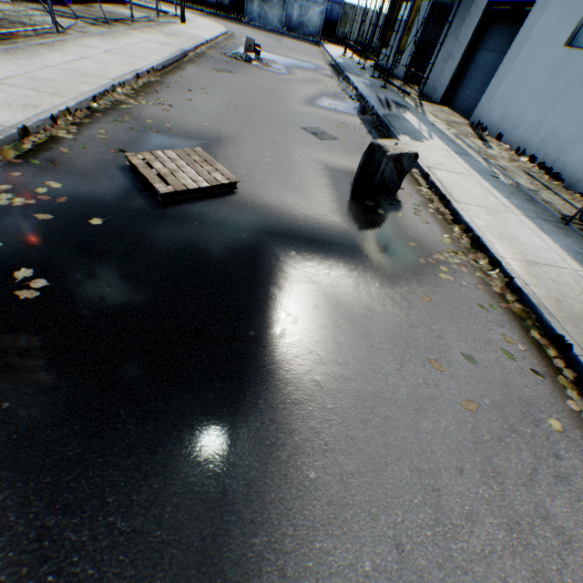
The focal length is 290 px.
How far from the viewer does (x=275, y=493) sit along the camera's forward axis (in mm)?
2000

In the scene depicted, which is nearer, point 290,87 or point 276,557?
point 276,557

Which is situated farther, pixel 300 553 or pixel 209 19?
pixel 209 19

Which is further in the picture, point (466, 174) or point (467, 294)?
point (466, 174)

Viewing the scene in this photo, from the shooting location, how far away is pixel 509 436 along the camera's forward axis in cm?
267

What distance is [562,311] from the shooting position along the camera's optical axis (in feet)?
12.9

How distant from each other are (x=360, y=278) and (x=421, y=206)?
3.15 metres

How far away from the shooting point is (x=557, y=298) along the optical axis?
4141mm

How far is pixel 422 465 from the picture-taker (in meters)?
2.33

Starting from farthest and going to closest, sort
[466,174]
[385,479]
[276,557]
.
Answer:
[466,174] > [385,479] > [276,557]

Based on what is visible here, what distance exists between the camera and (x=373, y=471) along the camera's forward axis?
2.23m

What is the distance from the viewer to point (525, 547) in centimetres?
207

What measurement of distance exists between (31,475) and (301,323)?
2.30 metres

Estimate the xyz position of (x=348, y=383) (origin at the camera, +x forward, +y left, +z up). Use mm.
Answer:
(2723, -532, -855)

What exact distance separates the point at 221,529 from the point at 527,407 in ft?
10.0

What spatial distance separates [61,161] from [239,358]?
4.33m

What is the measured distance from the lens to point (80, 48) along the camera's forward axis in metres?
8.61

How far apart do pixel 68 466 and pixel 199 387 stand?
0.92 meters

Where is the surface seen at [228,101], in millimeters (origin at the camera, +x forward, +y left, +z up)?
(8539, 1855, 5564)

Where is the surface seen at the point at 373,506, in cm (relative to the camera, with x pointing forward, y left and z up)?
(206, -58, -152)

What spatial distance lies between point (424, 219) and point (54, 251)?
5.71m

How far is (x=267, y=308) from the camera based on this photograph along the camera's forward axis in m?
3.17

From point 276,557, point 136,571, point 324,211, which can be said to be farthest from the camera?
point 324,211
